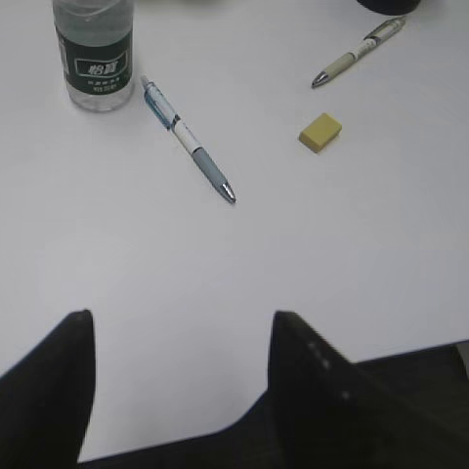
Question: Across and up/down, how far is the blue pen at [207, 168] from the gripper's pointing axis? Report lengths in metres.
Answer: 0.026 metres to the right and 0.028 metres down.

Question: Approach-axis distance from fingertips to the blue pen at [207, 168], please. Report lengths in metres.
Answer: 0.284 metres.

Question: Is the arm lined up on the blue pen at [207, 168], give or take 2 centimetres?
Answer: No.

